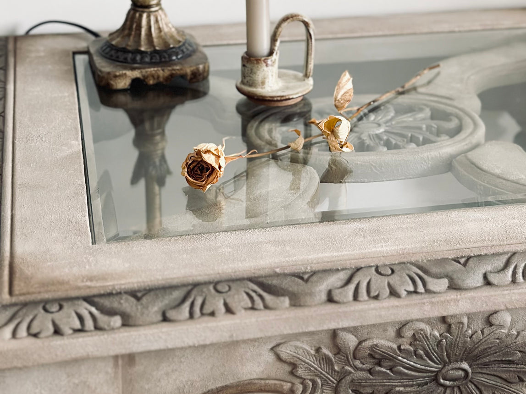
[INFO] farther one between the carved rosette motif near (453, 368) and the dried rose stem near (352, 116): the dried rose stem
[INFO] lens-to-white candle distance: 45 in
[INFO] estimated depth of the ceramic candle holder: 46 in
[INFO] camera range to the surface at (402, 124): 44 in
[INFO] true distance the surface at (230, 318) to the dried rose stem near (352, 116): 12 in
